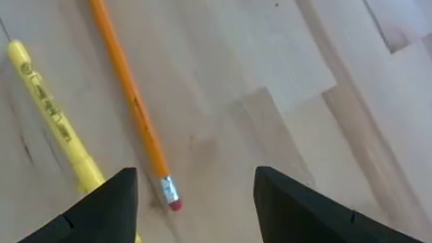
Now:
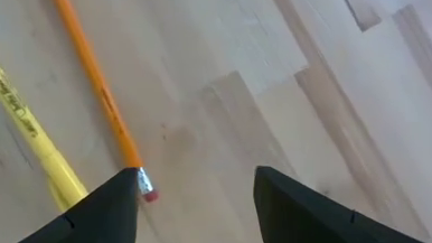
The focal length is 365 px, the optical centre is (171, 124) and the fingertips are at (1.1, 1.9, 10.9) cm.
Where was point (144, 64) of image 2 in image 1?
[176, 77]
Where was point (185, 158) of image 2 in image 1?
[210, 169]
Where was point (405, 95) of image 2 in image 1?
out of view
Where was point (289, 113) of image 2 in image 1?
[315, 131]
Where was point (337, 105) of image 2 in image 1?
[364, 127]
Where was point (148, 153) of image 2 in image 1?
[175, 163]
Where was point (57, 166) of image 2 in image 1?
[88, 171]
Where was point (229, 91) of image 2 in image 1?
[258, 107]
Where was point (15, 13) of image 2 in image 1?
[55, 23]
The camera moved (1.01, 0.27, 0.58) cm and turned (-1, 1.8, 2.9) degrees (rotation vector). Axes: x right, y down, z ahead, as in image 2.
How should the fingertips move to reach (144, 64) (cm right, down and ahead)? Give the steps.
Same point in image 1: (176, 77)
Lens distortion: small
Corrected for the turn = (176, 77) rotated by (1, -1.8, -2.9) degrees = (162, 71)
Shift in x = 162 - 144 = 18 px
Pixels from centre = 162 - 171 = -9 px
Depth = (focal length * move right - pixels from centre * move ahead) / shift = (365 * 1.01 - (-9) * 0.58) / 18 = (368.65 - (-5.22)) / 18 = 373.87 / 18 = 20.8 cm
Right of the camera = (x - centre x) * depth / focal length = (144 - 171) * 20.8 / 365 = -1.5 cm
Down from the camera = (y - centre y) * depth / focal length = (64 - 124) * 20.8 / 365 = -3.4 cm
From the fingertips = (right, down, depth) - fingertips = (-1.5, -3.4, 20.8) - (1.1, 1.9, 10.9) = (-2.6, -5.3, 9.9) cm
If I closed now, would that point be between the fingertips? no
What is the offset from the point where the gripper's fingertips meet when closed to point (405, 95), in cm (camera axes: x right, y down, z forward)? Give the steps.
Same point in image 1: out of view, so can't triangulate
Estimated depth ≈ 23.6 cm
Right of the camera ≈ 15.3 cm
Down from the camera ≈ -1.9 cm
From the fingertips = (right, down, depth) - fingertips = (15.3, -1.9, 23.6) - (1.1, 1.9, 10.9) = (14.2, -3.8, 12.7) cm
If I closed now, would that point be between the fingertips? no
